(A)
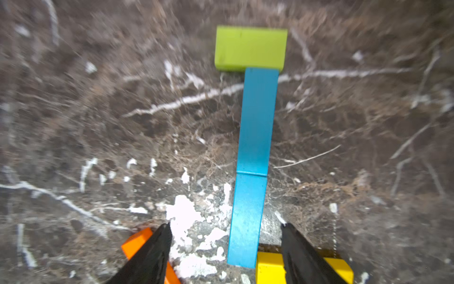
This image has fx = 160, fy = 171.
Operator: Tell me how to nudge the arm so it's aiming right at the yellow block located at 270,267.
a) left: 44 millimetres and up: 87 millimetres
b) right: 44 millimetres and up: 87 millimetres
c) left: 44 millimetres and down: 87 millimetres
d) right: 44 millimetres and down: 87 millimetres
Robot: d) right: 44 millimetres and down: 87 millimetres
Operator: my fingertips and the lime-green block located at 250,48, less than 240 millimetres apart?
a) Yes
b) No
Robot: a) Yes
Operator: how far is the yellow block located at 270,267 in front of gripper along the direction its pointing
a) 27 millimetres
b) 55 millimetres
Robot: a) 27 millimetres
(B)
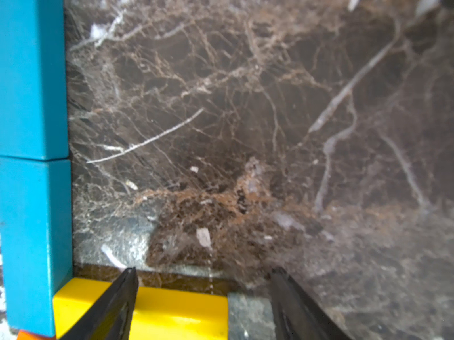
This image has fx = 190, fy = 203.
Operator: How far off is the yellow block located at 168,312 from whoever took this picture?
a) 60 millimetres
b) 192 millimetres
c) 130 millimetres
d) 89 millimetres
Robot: d) 89 millimetres
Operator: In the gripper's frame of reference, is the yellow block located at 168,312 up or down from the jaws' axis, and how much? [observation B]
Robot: Down: 7 millimetres
